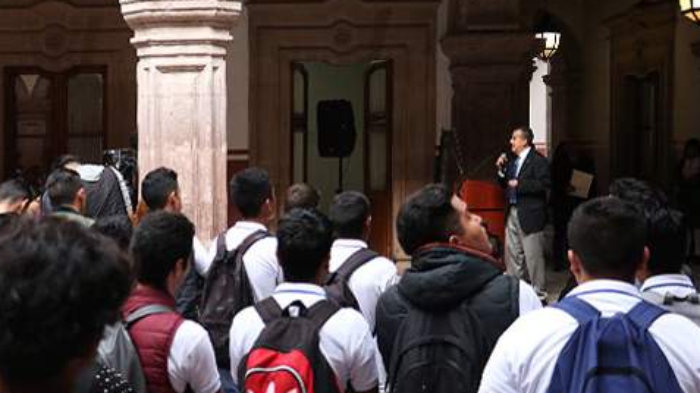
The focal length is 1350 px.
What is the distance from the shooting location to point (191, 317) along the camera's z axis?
5.29 metres

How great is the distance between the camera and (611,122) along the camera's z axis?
17980 millimetres

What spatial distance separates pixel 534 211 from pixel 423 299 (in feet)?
24.3

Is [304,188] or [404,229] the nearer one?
[404,229]

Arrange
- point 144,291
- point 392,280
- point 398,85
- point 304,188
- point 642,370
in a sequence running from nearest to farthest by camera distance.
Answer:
point 642,370 < point 144,291 < point 392,280 < point 304,188 < point 398,85

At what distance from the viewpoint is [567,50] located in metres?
18.9

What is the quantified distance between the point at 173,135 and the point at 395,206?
17.2 ft

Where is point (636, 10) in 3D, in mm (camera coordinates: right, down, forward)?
(3556, -2311, 17073)

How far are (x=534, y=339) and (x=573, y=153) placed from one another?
1521 centimetres

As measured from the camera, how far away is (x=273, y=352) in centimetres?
331

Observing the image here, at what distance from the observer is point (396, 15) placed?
13290mm

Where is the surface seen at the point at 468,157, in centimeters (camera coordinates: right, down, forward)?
(111, -36, 1277)

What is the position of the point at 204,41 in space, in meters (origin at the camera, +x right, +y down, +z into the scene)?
(-0.88, -0.94, 8.12)

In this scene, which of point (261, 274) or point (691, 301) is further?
point (261, 274)

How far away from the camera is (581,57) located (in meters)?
18.8

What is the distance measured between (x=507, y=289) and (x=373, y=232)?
10068 mm

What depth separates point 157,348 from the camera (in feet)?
10.4

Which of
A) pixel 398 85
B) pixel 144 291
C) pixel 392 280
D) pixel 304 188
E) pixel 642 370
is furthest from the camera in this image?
pixel 398 85

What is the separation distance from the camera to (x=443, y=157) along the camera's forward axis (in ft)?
42.8

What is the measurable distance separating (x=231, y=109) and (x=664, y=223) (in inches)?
384

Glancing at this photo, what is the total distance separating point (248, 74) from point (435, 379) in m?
10.1

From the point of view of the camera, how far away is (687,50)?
622 inches

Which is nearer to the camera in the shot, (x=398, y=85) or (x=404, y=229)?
(x=404, y=229)
